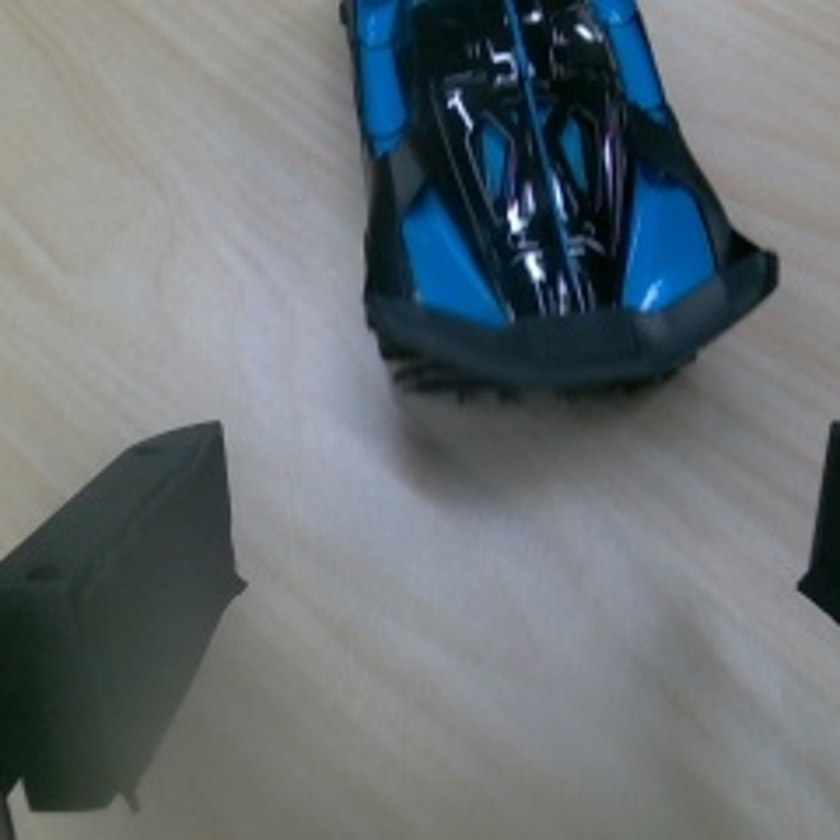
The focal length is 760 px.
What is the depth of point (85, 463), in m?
0.147
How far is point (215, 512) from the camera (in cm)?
9.4
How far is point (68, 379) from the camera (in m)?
0.155
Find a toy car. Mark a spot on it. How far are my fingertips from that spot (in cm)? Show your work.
Where the fingertips would meet: at (514, 463), depth ≈ 11.2 cm
Toy car: at (565, 267), depth ≈ 12.8 cm
Ahead = object depth - fingertip depth = 12.8 - 11.2 = 1.6 cm
Right of the fingertips ≈ 1.0 cm
Down from the fingertips ≈ -3.2 cm
Straight-line distance = √(ahead² + right² + down²) = √(1.6² + 1.0² + (-3.2)²) = 3.7 cm
